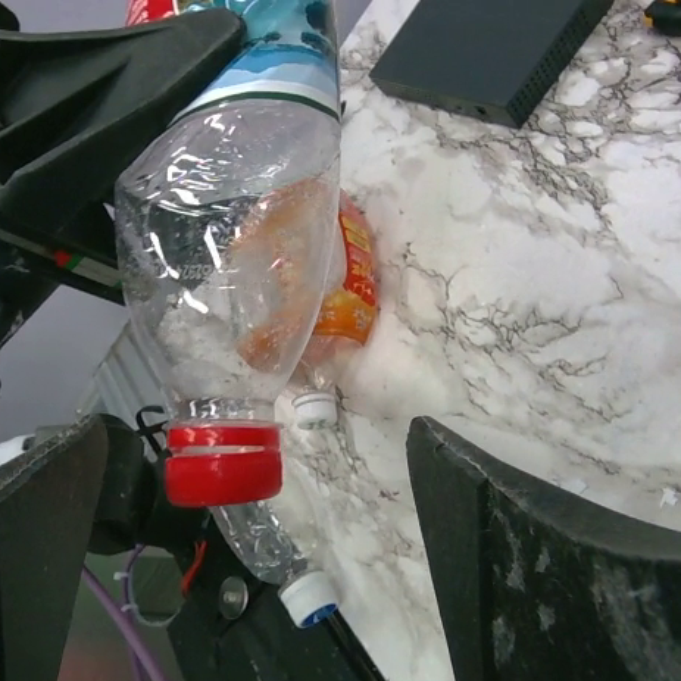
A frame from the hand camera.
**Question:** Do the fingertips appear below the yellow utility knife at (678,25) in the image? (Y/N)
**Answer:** Y

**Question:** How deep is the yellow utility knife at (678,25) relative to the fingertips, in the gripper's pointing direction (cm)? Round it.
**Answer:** 28

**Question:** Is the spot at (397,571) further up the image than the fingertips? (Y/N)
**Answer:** N

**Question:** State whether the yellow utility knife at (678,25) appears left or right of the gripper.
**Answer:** right

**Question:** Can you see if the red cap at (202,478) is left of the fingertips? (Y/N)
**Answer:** Y

